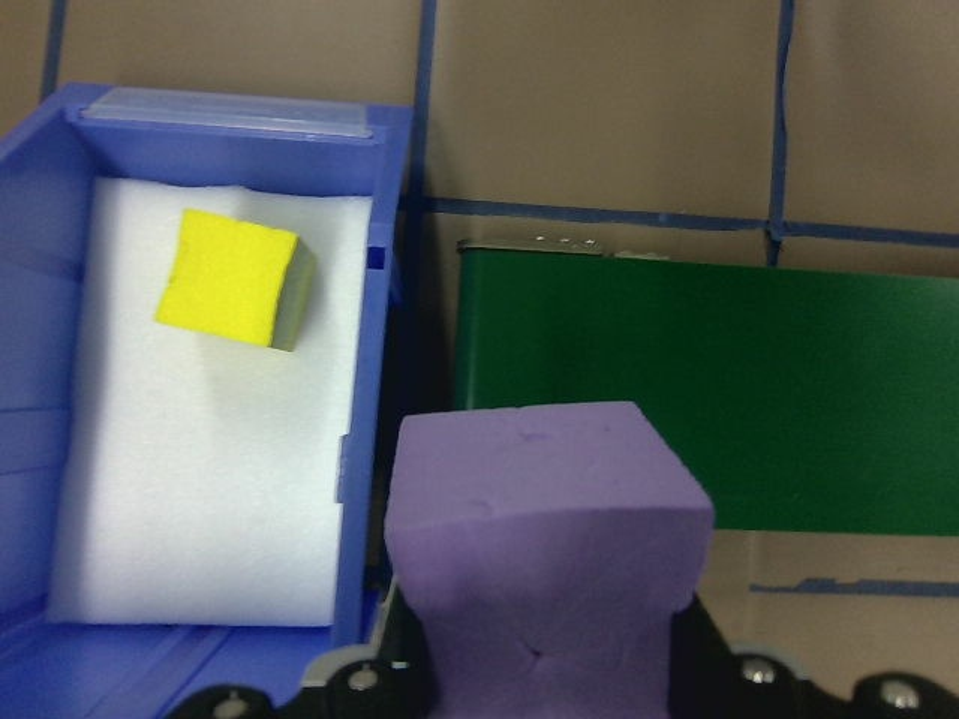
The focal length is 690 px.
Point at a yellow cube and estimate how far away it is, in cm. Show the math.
Location: (241, 276)
Edge pixels: (175, 265), (306, 296)
Span in pixels = √((306 - 175)² + (296 - 265)²) = 135 px
Physical span ≈ 7.1 cm
Distance from the camera = focal length · physical span / span in pixels = 690 · 7.1 / 135 = 36.3 cm
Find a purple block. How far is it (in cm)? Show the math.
Location: (547, 528)
Edge pixels: (393, 560), (703, 560)
Span in pixels = 703 - 393 = 310 px
Physical span ≈ 5.8 cm
Distance from the camera = focal length · physical span / span in pixels = 690 · 5.8 / 310 = 12.9 cm
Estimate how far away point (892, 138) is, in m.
0.476
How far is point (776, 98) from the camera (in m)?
0.472
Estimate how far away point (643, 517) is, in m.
0.128
